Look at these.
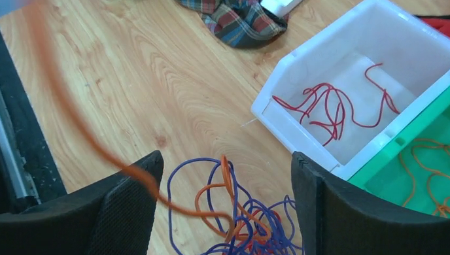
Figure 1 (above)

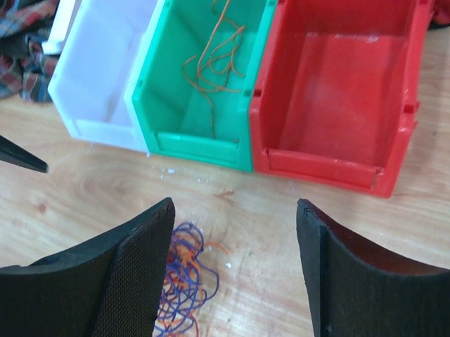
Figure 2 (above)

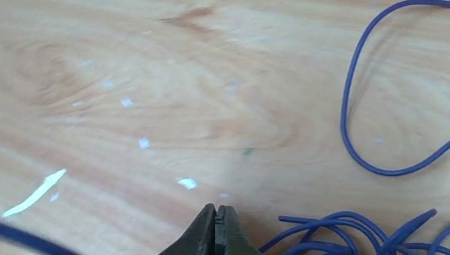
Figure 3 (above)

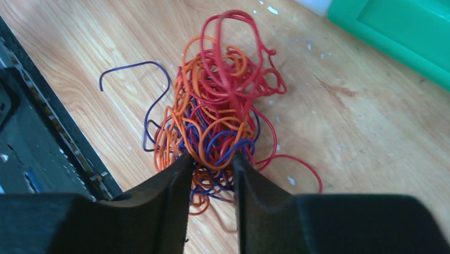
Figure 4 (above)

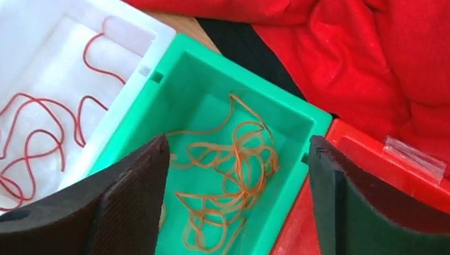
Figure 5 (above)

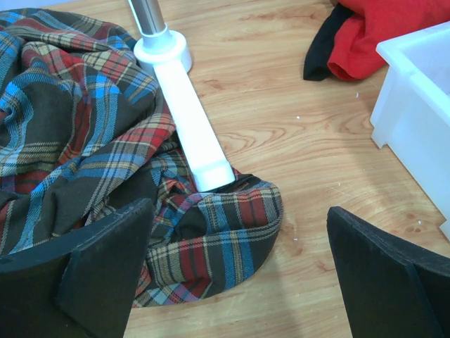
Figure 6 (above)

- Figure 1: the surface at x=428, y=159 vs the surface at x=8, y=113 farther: The surface at x=8, y=113
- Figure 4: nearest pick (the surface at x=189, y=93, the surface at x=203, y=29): The surface at x=189, y=93
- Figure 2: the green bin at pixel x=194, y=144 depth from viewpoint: 12 inches
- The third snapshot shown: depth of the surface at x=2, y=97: 8 inches
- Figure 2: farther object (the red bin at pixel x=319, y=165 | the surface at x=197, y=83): The surface at x=197, y=83
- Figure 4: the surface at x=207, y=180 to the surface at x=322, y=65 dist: 4 inches
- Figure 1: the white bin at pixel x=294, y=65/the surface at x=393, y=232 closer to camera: The surface at x=393, y=232
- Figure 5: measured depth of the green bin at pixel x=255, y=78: 10 inches
